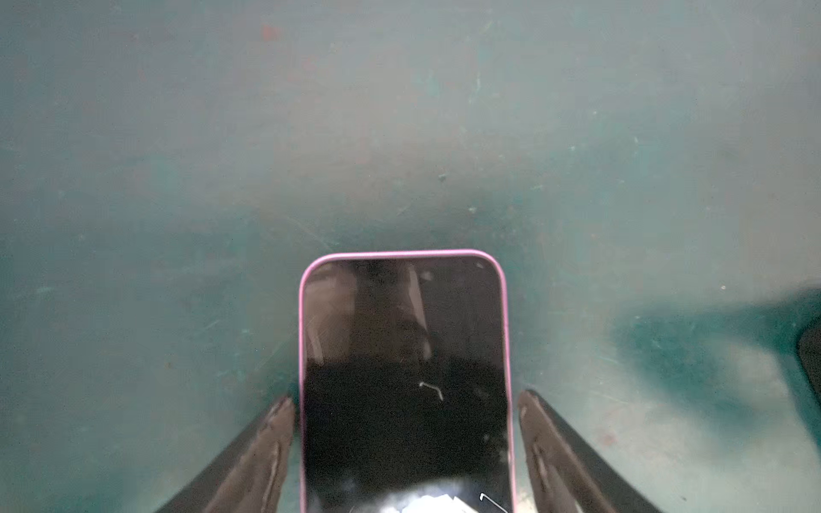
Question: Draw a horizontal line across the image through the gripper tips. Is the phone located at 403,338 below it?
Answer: No.

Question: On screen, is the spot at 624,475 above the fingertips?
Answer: No.

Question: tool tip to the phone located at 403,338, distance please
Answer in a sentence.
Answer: Distance from the claw tips to the phone located at 403,338 is estimated at 0.022 metres.

